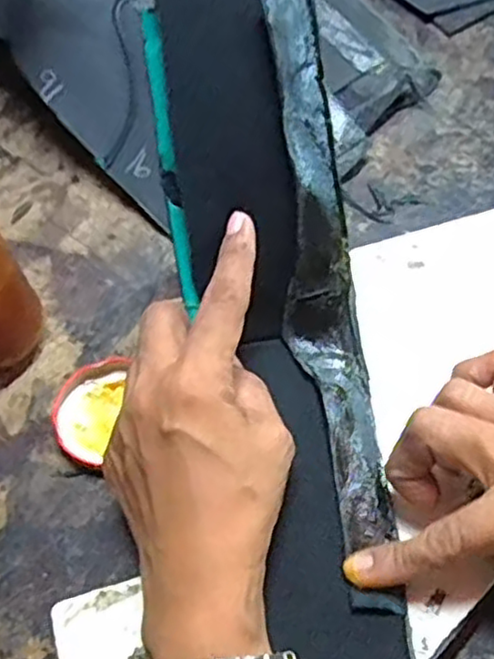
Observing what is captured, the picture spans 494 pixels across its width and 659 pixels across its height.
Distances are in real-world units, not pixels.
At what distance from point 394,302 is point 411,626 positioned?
0.548 feet

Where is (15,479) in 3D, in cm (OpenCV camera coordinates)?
(-11.5, 7.6, 34.8)

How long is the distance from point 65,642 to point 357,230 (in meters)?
0.270

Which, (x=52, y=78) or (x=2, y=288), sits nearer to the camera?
(x=2, y=288)

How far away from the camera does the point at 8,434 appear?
0.361 m

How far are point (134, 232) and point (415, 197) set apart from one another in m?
0.164

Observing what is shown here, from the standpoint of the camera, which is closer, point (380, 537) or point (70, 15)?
point (380, 537)

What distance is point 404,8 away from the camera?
50.6 centimetres

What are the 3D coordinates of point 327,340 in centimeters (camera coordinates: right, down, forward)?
(3.8, 0.7, 33.2)

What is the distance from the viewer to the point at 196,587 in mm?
242

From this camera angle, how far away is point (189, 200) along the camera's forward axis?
312 mm

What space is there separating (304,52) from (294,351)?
124mm

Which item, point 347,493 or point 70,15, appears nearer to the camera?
point 347,493

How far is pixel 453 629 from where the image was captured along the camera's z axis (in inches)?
10.45

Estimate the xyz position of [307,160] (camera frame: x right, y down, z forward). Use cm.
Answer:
(2.7, -6.9, 31.8)

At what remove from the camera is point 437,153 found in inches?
17.28

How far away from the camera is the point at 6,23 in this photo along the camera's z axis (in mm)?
442

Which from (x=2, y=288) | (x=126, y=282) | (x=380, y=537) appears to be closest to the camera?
(x=380, y=537)

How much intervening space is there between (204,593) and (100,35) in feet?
1.052

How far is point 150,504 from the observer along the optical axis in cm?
26.5

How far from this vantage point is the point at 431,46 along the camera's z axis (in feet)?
1.598

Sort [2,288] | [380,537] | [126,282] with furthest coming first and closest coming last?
[126,282], [2,288], [380,537]

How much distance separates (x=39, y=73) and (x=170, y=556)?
30.3 cm
